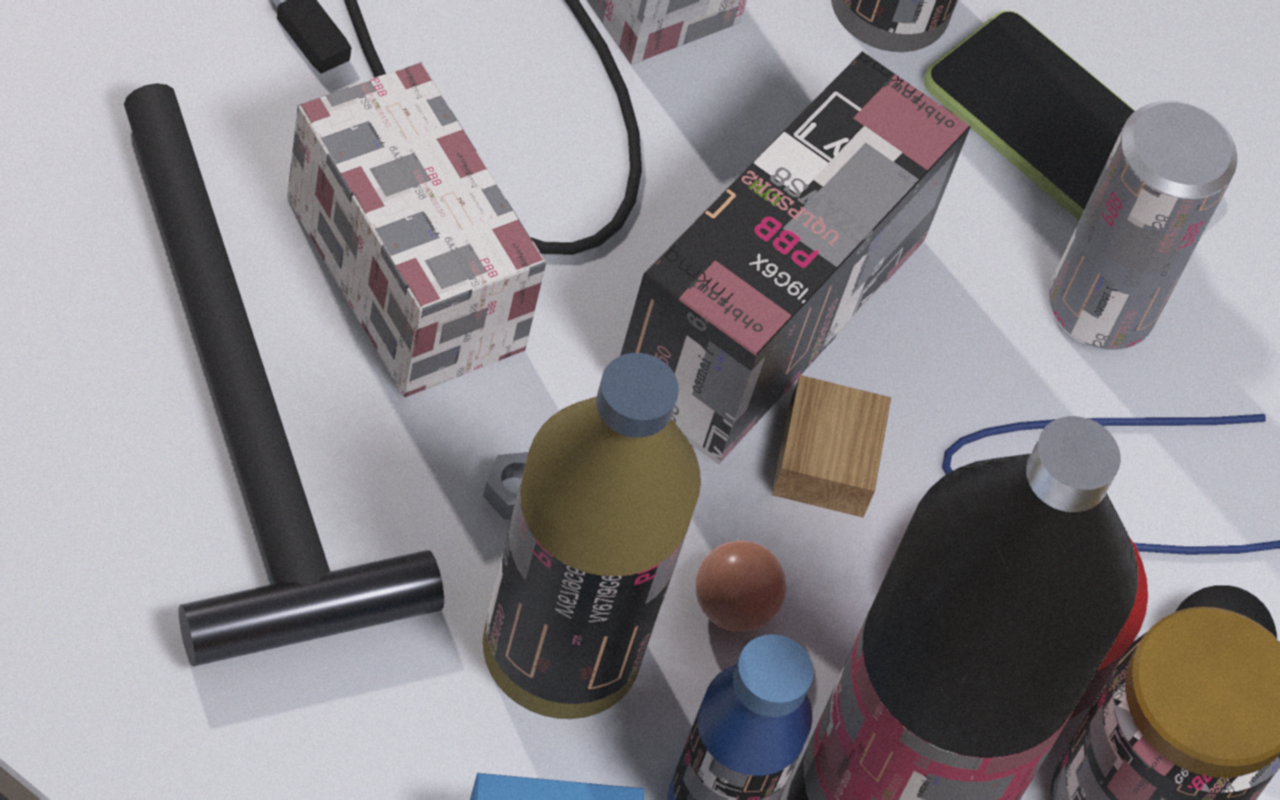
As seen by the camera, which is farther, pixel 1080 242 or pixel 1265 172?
pixel 1265 172

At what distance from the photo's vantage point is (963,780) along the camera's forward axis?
51.29 inches

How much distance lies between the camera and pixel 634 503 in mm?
1303

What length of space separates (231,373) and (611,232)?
203 millimetres

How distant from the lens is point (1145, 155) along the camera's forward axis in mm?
1479

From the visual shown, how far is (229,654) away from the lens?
1416 mm

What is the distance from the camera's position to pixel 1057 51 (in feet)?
5.467

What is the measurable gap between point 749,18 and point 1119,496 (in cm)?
30.7

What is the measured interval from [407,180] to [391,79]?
55 mm

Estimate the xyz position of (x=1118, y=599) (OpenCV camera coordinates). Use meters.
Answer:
(0.175, 0.073, 1.227)

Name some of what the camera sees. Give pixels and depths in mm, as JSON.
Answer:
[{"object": "ball", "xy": [740, 586], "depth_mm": 1445}]

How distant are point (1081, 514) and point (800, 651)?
18.2 cm

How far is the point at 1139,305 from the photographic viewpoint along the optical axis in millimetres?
1549

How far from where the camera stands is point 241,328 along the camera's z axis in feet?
4.885

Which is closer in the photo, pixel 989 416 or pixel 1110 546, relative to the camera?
pixel 1110 546

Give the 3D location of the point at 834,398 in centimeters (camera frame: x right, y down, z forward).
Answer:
(8.8, -0.1, 151.9)

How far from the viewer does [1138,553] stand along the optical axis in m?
1.472

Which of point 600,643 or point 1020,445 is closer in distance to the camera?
point 600,643
